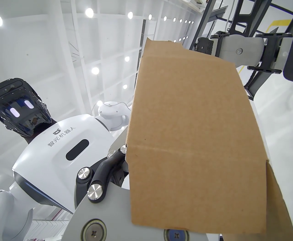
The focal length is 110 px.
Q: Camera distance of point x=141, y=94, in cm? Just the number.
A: 6.8
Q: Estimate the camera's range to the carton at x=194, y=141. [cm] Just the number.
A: 5.3
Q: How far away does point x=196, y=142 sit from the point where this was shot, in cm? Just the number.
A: 5.3
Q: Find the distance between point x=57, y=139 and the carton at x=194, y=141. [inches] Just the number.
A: 13.4
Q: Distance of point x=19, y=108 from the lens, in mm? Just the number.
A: 374
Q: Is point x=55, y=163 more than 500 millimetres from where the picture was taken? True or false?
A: false
